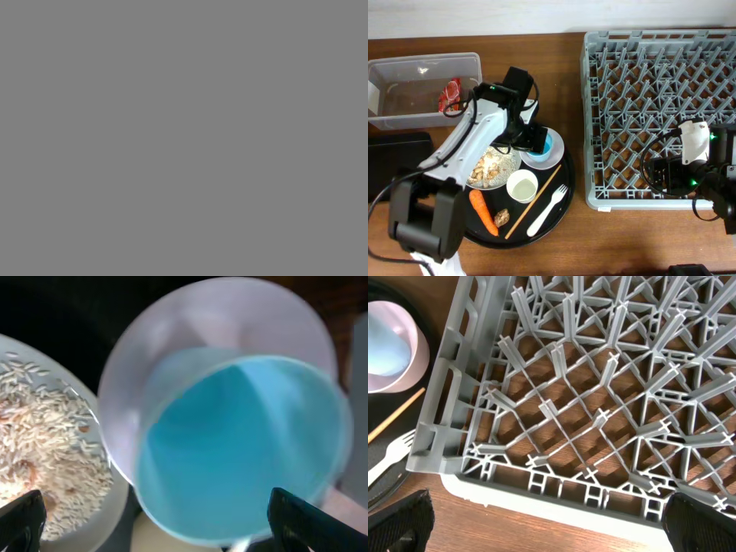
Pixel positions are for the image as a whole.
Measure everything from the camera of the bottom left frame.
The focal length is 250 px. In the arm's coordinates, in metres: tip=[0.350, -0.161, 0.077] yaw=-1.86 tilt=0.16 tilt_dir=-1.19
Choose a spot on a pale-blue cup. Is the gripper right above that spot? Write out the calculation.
Pale-blue cup: pixel (242, 445)
Where the gripper would land: (155, 499)
Error right in the image ≈ 0.047 m
Error up in the image ≈ 0.006 m
Image right, in the arm's axes = (cos(yaw), sin(yaw)) = (cos(-1.86), sin(-1.86)) = (-0.285, -0.958)
Image up, in the arm's axes = (-sin(yaw), cos(yaw)) = (0.958, -0.285)
Move = error right × image right + error up × image up = 0.047 × (-0.285, -0.958) + 0.006 × (0.958, -0.285) = (-0.008, -0.047) m
New position = tip + move = (0.350, -0.161) + (-0.008, -0.047) = (0.342, -0.208) m
Length of the move = √((-0.008)² + (-0.047)²) = 0.048 m
Lined up (within 0.02 m)? 0.048 ≥ 0.02, so no
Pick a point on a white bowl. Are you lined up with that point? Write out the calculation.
White bowl: pixel (219, 330)
Where the gripper would land: (155, 499)
Error right in the image ≈ 0.039 m
Error up in the image ≈ 0.062 m
Image right, in the arm's axes = (cos(yaw), sin(yaw)) = (cos(-1.86), sin(-1.86)) = (-0.285, -0.958)
Image up, in the arm's axes = (-sin(yaw), cos(yaw)) = (0.958, -0.285)
Move = error right × image right + error up × image up = 0.039 × (-0.285, -0.958) + 0.062 × (0.958, -0.285) = (0.048, -0.055) m
New position = tip + move = (0.350, -0.161) + (0.048, -0.055) = (0.398, -0.216) m
Length of the move = √(0.048² + (-0.055)²) = 0.073 m
Lined up (within 0.02 m)? 0.073 ≥ 0.02, so no
